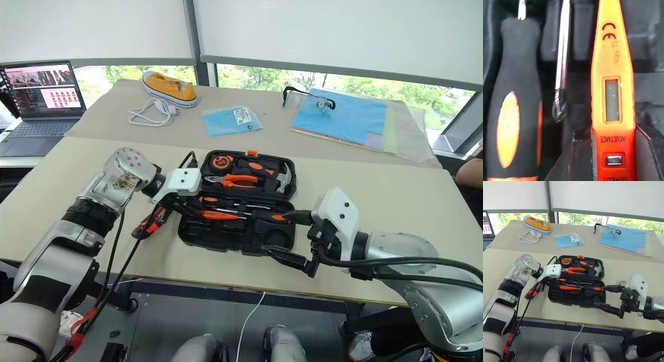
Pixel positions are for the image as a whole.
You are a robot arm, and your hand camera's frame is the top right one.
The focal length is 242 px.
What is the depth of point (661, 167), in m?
0.07
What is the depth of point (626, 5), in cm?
11.2
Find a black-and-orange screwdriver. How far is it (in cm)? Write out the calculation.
Pixel: (513, 150)
Edge pixels: (495, 86), (540, 87)
Size in pixels = sqrt((540 - 495)^2 + (87 - 86)^2) = 45 px
Physical size: about 1.9 cm
Distance = focal length * physical size / size in pixels = 242 * 1.9 / 45 = 10.2 cm
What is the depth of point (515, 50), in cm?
11.0
